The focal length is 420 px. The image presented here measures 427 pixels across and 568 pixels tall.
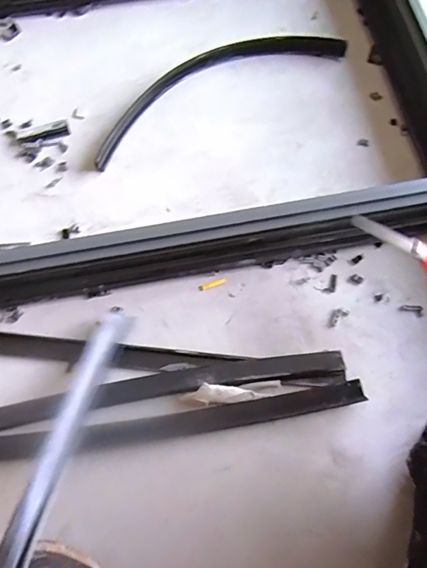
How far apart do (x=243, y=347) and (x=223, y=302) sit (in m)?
0.07

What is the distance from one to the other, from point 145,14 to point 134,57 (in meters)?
0.10

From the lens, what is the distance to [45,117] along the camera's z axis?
2.415ft

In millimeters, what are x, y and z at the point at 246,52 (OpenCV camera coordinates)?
(60, -425, 774)

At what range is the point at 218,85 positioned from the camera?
768 mm

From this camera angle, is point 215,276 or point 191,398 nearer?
point 191,398

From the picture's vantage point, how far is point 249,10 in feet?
2.73

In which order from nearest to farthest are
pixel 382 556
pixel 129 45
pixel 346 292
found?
pixel 382 556 < pixel 346 292 < pixel 129 45

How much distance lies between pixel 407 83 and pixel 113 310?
0.61m

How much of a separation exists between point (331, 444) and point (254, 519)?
0.452 feet

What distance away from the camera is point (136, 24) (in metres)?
0.81

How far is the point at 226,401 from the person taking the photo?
559 mm

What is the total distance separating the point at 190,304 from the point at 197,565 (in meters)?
0.33

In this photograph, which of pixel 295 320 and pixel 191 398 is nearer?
pixel 191 398

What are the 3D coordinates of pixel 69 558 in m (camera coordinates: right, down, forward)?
(-0.169, 0.323, 0.496)

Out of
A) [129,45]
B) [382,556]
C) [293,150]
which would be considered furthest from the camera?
[129,45]

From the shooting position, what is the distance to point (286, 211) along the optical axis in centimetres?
58.7

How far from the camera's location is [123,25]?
0.81 metres

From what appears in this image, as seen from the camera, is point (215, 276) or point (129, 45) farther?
point (129, 45)

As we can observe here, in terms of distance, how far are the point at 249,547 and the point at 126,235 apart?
0.44 meters

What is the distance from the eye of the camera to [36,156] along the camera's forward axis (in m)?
0.71

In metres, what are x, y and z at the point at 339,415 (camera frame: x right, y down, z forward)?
(0.170, 0.178, 0.570)

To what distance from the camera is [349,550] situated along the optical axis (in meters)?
0.52
